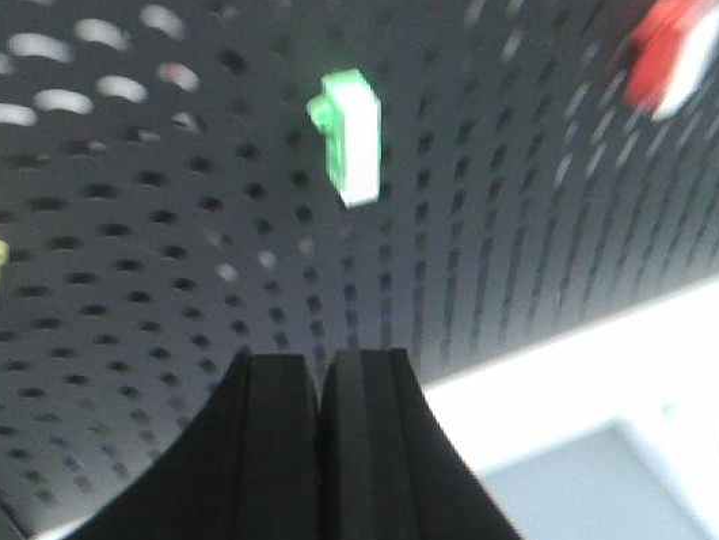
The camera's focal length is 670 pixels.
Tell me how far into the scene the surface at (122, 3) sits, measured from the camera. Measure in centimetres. 17.9 centimetres
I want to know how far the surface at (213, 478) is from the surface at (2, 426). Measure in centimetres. 22.2 centimetres
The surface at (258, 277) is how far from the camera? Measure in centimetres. 26.2 centimetres
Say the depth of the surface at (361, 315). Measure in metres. 0.300 metres
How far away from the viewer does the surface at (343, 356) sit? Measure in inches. 4.2 inches
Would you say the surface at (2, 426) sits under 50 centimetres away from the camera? yes
